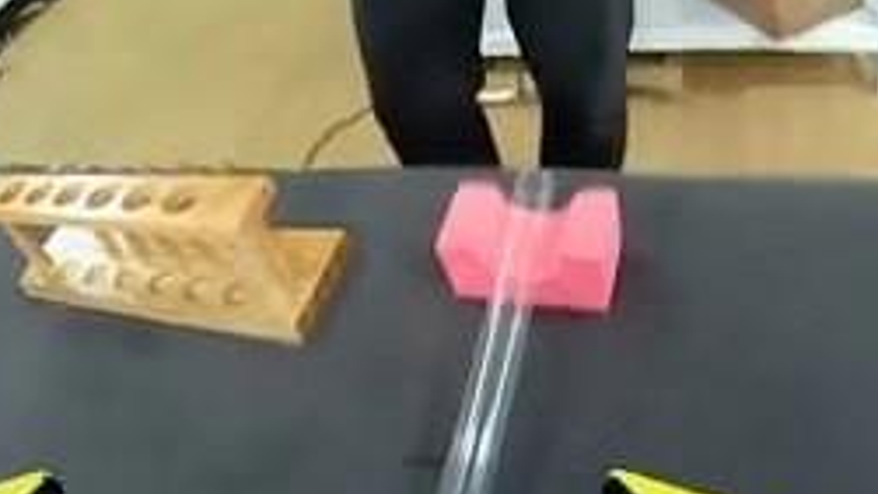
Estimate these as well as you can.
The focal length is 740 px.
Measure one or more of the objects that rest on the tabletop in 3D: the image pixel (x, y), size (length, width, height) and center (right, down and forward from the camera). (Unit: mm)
1. pink foam block: [568, 257], [83, 45, 39], [47, 2, 356] mm

